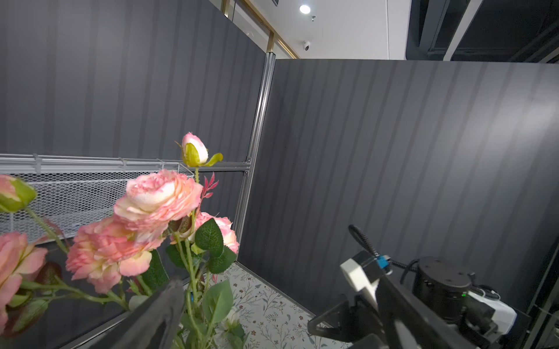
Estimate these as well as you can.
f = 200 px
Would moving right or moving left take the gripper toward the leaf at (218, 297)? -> left
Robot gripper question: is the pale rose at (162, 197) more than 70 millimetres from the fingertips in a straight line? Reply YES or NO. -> YES
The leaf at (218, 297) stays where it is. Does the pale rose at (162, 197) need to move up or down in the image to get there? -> down
